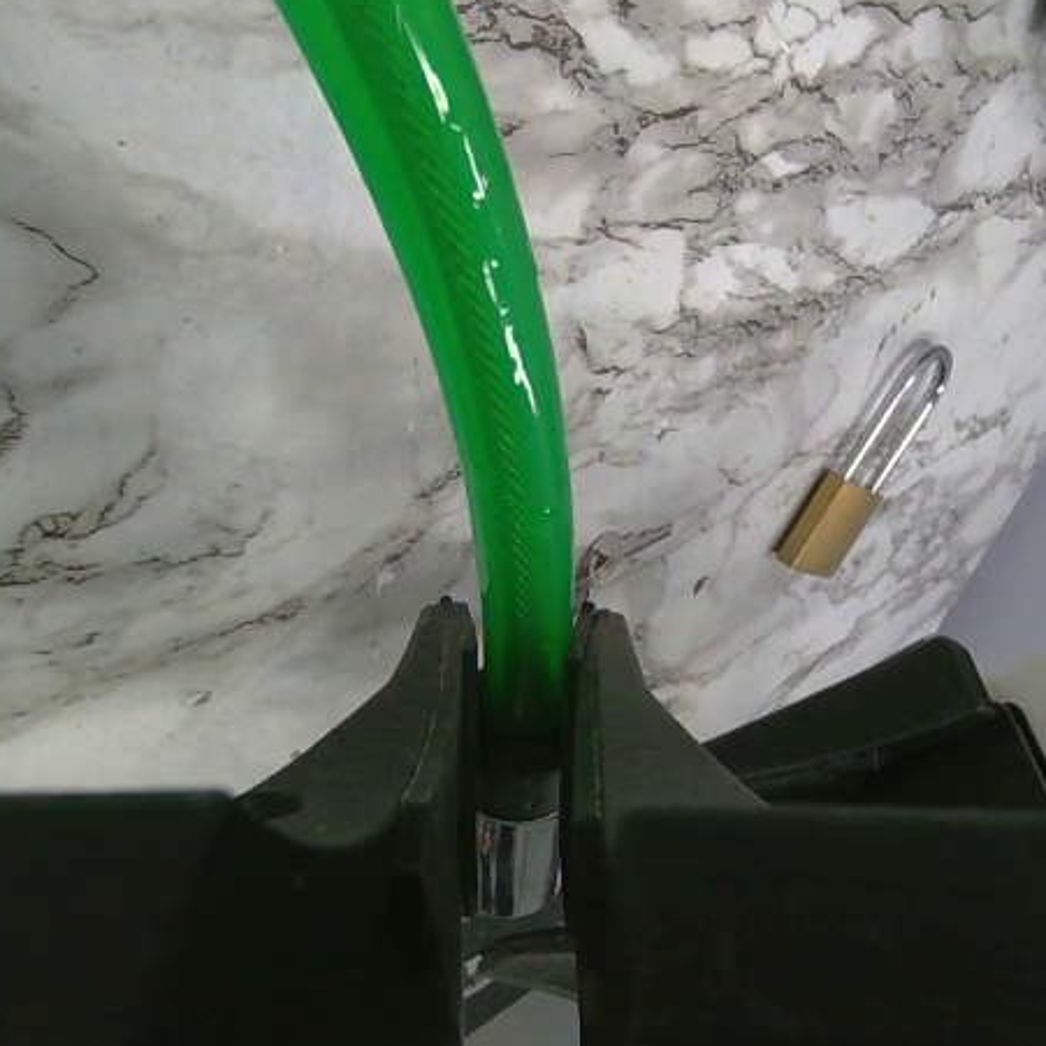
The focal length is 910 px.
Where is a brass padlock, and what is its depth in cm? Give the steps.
Location: (838, 506)
Edge pixels: (802, 568), (936, 346)
Size in the image = √((936 - 802)² + (568 - 346)²) = 259 px
Real size ≈ 11.2 cm
Distance = focal length × real size / size in the image = 910 × 11.2 / 259 = 39.4 cm
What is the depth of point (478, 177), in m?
0.08
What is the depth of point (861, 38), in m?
0.24
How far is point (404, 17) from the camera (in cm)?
7.0
